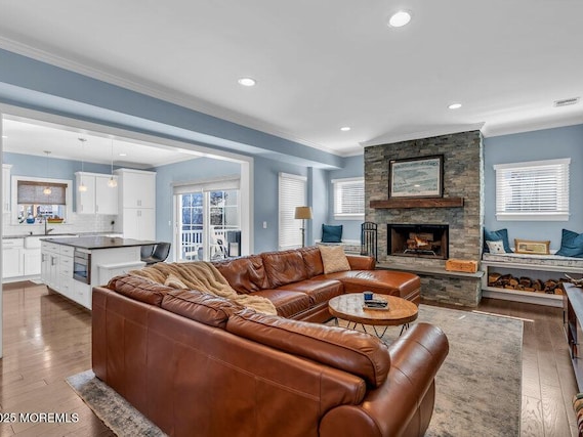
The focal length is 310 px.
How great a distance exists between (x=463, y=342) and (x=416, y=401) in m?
2.40

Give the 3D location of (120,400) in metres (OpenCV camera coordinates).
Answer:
(-1.15, 1.24, 2.18)

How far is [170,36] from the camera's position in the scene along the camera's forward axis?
2.53 metres

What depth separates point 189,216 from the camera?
740 centimetres

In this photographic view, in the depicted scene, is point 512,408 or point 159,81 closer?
point 512,408

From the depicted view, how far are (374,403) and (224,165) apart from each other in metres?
5.99

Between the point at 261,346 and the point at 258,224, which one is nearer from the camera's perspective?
the point at 261,346

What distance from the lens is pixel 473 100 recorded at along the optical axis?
3.78 metres

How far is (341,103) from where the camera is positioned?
3.97m

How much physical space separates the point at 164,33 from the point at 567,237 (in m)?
5.71

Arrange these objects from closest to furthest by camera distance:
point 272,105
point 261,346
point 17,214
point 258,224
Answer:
point 261,346 → point 272,105 → point 258,224 → point 17,214

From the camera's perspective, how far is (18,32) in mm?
2531

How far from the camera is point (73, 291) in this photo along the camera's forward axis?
4.63m

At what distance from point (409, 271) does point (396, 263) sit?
0.45 meters

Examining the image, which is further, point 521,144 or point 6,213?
point 6,213

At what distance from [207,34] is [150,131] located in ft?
6.40

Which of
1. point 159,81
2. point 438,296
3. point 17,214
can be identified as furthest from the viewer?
point 17,214

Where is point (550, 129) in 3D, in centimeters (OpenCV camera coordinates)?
(399, -137, 463)

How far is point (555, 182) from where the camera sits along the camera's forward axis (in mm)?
4642

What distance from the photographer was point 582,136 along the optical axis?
4.41 m

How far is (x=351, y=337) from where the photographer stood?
120 cm

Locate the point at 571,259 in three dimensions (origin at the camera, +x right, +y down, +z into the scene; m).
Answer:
(3.88, 0.57, 4.16)

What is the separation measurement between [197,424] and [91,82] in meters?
3.19
